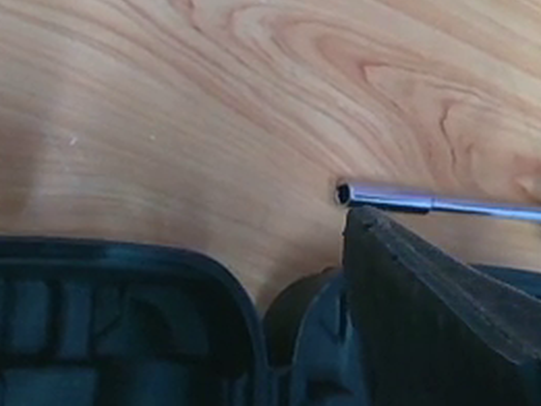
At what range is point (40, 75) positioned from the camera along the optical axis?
22.1cm

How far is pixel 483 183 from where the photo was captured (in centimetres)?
31.9

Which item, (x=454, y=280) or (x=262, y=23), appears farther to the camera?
(x=262, y=23)

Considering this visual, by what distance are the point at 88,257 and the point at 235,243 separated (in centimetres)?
7.0

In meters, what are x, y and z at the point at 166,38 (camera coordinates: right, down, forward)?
(-0.032, -0.051, 0.244)

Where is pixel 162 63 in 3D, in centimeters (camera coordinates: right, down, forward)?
(-3.3, -4.3, 24.3)

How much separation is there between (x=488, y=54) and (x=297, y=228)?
0.114 meters

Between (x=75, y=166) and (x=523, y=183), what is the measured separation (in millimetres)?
185

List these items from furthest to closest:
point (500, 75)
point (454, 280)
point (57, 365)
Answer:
point (500, 75) > point (57, 365) > point (454, 280)

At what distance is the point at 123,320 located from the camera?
225mm

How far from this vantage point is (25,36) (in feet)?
0.717

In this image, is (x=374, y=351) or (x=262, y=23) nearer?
(x=374, y=351)

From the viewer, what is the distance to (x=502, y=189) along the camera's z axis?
325mm

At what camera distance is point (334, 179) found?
27.9cm

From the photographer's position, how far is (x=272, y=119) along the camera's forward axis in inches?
10.46

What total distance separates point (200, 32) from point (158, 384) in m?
0.107

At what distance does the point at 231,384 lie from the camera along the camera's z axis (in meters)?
0.222

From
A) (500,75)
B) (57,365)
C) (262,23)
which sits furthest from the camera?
(500,75)

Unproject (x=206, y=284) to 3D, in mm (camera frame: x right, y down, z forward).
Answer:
(-17, 21, 215)

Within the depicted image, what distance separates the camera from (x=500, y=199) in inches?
12.74

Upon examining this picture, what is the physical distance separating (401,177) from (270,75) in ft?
0.208

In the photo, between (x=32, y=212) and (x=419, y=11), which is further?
(x=419, y=11)

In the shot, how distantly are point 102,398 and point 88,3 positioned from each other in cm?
11.1
